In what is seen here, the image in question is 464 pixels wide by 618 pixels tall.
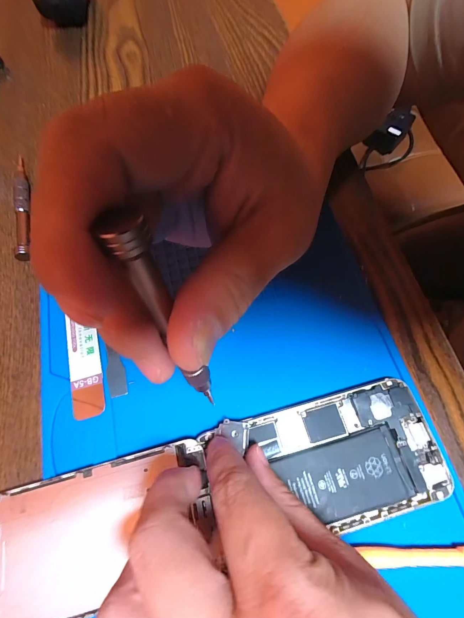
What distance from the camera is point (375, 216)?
0.767 feet

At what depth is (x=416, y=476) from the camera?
0.551 feet

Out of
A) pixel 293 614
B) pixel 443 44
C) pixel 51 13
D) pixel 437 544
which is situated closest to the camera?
pixel 293 614

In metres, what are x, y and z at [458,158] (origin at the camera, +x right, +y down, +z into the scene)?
(0.490, -0.330, 0.617)

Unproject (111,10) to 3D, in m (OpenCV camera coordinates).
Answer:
(-0.149, -0.371, 0.338)

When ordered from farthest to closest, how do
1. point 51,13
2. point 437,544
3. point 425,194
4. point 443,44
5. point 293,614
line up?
point 425,194, point 51,13, point 443,44, point 437,544, point 293,614

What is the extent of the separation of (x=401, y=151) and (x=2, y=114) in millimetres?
732

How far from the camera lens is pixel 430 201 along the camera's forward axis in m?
0.623

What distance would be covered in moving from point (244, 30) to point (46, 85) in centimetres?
22.6

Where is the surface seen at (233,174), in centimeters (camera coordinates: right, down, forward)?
(0.0, -4.2, 8.7)

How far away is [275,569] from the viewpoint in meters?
0.093

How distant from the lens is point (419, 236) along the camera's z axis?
0.468 meters

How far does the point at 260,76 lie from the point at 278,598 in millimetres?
382

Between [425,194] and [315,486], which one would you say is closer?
[315,486]

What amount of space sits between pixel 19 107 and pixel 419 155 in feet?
2.467

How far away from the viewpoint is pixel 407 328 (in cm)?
20.2

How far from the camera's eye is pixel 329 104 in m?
0.223

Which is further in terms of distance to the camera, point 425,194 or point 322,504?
point 425,194

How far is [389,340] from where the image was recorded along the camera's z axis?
19.7 cm

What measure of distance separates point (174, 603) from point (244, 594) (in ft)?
0.072

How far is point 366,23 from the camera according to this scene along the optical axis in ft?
0.672

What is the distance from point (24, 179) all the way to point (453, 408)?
35.9 centimetres

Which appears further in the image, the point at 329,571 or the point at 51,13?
the point at 51,13
